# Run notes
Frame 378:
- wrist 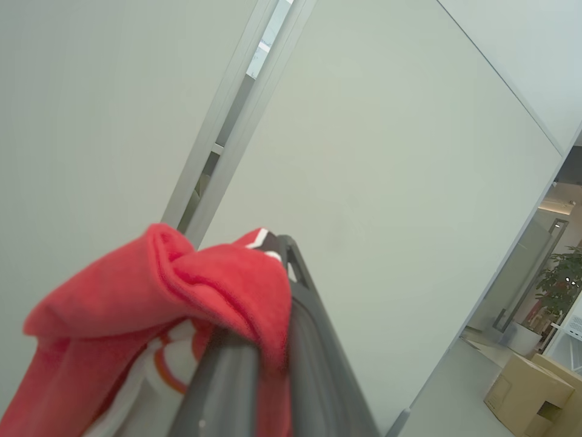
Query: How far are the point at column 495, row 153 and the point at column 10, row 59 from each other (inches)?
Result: 42.1
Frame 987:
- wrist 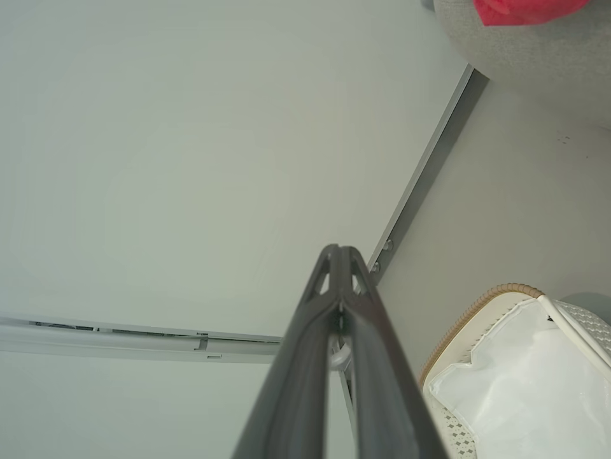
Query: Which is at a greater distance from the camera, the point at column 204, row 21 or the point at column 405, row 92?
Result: point at column 405, row 92
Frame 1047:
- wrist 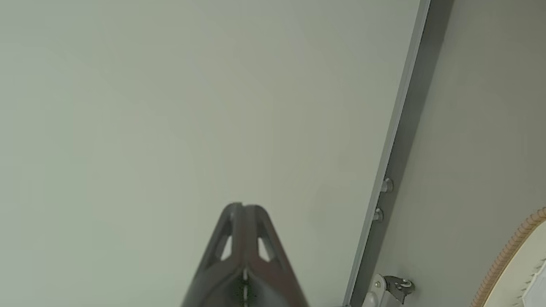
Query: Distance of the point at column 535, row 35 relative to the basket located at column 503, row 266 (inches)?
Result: 13.5
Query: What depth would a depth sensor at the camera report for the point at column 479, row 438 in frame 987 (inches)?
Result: 17.7
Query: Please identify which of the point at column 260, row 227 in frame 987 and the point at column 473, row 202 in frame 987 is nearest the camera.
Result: point at column 473, row 202 in frame 987
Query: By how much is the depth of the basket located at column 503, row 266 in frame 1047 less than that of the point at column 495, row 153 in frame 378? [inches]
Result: 16.8
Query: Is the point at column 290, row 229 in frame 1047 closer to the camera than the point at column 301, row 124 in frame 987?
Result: Nope.
